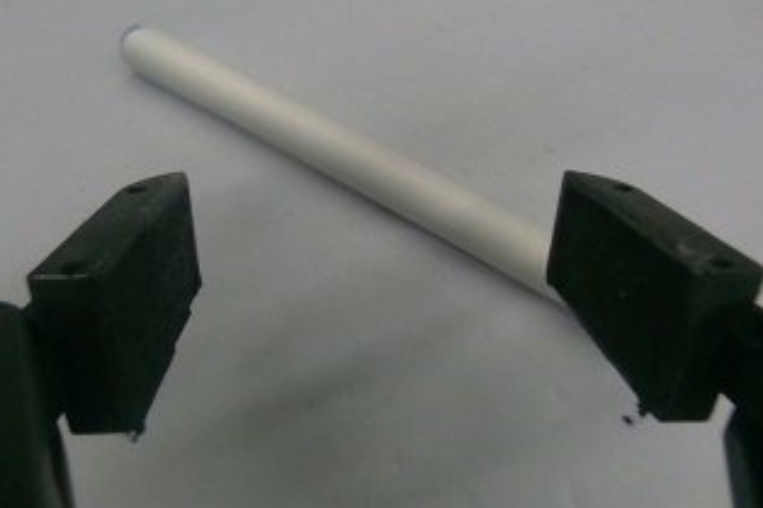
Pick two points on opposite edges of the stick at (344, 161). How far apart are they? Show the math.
Real size ≈ 1.2 cm
Edge pixels: (335, 179), (359, 134)
Size in pixels = √((359 − 335)² + (179 − 134)²) = 51 px
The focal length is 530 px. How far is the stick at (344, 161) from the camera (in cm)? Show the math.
Depth = focal length × real size / size in pixels = 530 × 1.2 / 51 = 12.5 cm
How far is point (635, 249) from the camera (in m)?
0.082
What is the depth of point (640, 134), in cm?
13.9
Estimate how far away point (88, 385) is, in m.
0.075
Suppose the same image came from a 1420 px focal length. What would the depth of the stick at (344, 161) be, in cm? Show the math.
Depth = focal length × real size / size in pixels = 1420 × 1.2 / 51 = 33.4 cm
